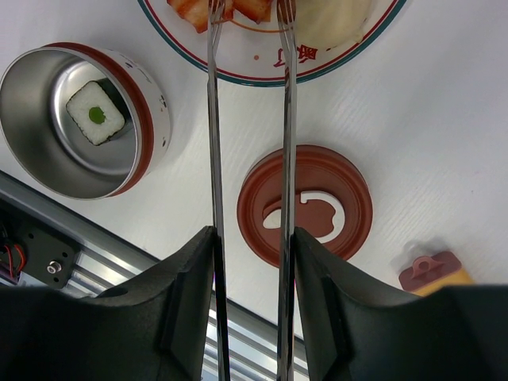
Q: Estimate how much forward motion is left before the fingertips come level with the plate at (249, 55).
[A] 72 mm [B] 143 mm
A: B
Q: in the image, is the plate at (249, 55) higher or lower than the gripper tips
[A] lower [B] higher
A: B
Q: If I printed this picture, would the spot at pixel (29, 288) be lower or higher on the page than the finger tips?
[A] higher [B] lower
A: B
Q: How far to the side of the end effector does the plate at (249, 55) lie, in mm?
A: 3 mm to the left.
